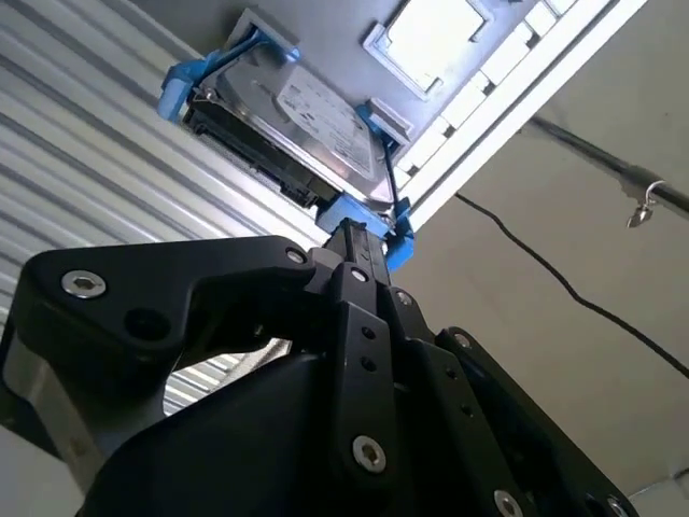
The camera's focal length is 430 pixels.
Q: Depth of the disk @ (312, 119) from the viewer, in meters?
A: 0.201 meters
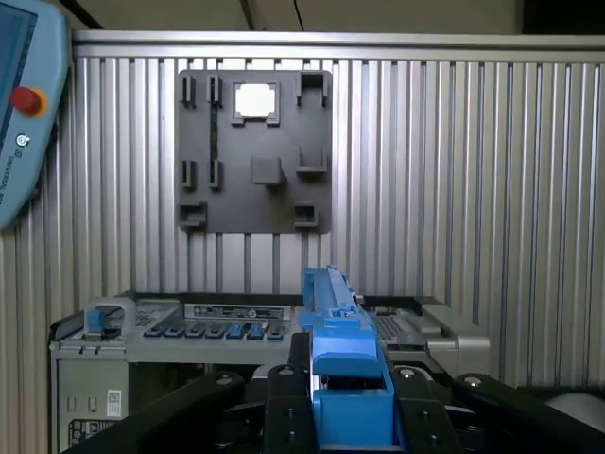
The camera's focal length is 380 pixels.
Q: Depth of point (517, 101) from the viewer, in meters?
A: 0.514 meters
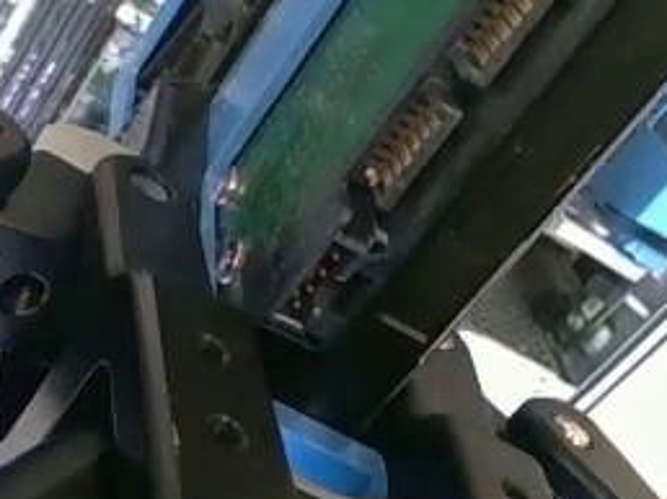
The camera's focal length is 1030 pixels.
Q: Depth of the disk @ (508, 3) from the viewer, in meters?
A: 0.100 meters
